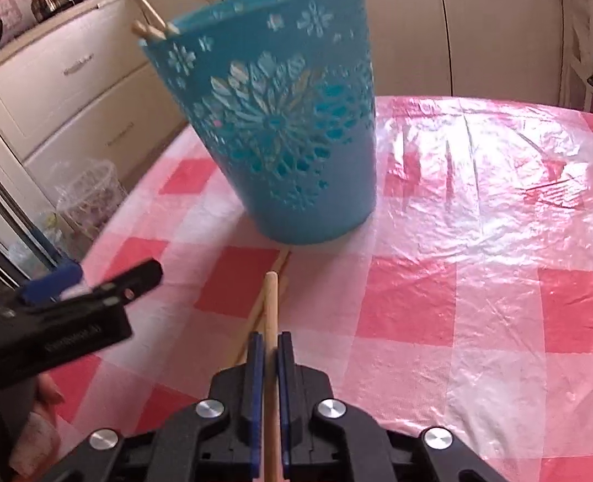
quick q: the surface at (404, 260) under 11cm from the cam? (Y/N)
N
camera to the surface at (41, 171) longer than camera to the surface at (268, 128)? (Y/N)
Y
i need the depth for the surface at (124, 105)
around 112.8cm
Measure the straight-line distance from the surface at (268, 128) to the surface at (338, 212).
around 7.8cm
